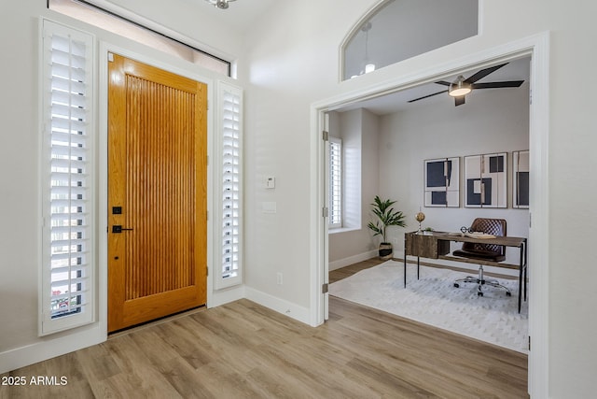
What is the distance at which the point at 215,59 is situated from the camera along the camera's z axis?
348 cm

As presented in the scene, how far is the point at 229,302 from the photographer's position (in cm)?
341

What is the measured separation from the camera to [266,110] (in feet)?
10.9

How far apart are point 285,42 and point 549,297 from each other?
3.24 metres

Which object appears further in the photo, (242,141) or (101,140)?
(242,141)

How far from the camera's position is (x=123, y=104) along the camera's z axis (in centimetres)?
259

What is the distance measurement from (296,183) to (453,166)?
3.88m

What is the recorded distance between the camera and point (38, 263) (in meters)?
2.14

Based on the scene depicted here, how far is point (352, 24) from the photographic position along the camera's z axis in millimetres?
2494

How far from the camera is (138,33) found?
2.81 m

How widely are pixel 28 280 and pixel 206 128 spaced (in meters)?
2.10

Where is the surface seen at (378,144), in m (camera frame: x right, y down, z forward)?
(1.87, -1.29, 6.38)

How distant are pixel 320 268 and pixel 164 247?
1.68 meters

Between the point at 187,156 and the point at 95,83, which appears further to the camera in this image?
the point at 187,156

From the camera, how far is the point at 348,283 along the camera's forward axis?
4.25 meters

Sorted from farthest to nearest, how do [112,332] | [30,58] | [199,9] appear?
[199,9] → [112,332] → [30,58]

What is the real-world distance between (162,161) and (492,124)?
17.6 feet

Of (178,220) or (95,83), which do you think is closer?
(95,83)

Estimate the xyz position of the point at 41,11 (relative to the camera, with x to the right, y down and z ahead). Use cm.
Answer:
(-206, -150, 218)

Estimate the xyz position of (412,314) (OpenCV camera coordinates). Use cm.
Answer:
(130, 131, 310)

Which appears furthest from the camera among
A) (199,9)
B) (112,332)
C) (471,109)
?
(471,109)

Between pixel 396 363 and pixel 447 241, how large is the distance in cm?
229

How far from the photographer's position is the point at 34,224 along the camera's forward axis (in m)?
2.16
